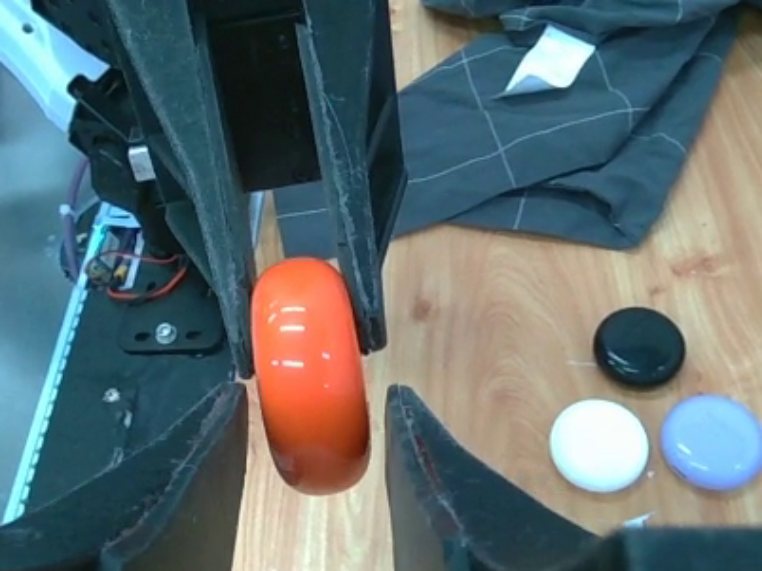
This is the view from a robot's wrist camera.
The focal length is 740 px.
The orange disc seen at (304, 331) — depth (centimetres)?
13.4 cm, roughly.
